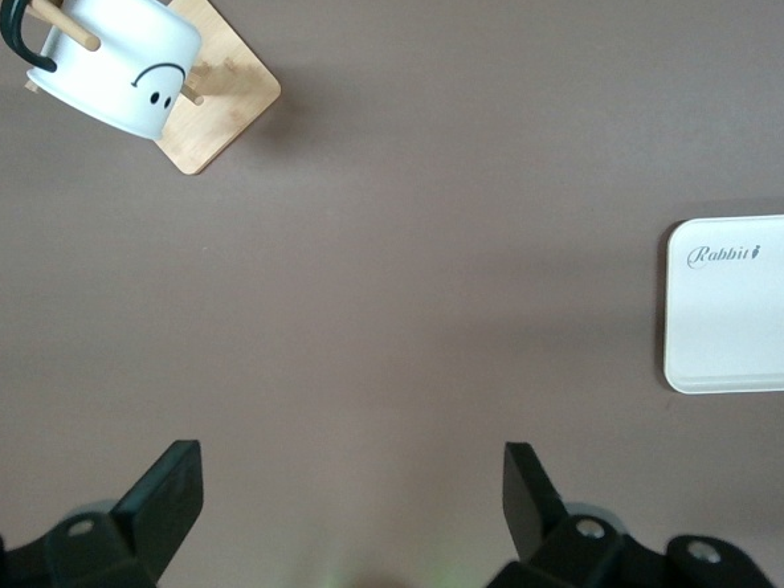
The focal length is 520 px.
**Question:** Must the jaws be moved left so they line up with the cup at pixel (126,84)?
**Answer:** yes

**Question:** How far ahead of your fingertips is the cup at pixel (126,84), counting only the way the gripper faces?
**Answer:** 20.2 centimeters

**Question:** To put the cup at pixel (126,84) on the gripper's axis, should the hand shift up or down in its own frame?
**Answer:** up

